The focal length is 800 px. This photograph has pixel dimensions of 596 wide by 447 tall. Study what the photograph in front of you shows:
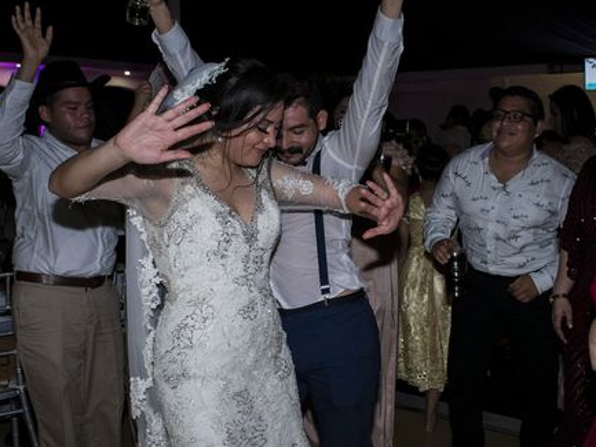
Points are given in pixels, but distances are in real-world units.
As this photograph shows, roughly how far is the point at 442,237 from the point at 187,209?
1834mm

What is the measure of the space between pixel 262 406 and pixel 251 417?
0.05 m

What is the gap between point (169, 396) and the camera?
2.16 m

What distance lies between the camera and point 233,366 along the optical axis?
7.11ft

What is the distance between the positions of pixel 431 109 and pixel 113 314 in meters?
13.2

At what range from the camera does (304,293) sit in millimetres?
2620

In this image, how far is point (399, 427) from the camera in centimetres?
464

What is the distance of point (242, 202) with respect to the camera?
2.28 metres

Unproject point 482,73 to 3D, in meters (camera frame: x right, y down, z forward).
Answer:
(3.54, -2.88, 15.45)

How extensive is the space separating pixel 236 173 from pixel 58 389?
1.44m

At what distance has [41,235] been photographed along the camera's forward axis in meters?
3.22

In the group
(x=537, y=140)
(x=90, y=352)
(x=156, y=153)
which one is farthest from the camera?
(x=537, y=140)

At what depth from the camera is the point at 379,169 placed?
8.24ft

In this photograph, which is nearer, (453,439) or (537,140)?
(453,439)

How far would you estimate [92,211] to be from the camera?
3.30 metres

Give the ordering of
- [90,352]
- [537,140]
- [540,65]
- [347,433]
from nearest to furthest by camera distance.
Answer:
[347,433] < [90,352] < [537,140] < [540,65]

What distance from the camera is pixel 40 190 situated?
322 cm

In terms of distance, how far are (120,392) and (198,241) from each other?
1579 mm

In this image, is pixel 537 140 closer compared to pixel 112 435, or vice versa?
pixel 112 435

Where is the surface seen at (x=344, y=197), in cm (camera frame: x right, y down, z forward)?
(14, -8, 242)

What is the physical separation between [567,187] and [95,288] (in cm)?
210

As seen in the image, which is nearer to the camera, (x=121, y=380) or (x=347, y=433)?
(x=347, y=433)

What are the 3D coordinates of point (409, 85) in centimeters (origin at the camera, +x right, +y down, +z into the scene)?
(224, -277, 1616)
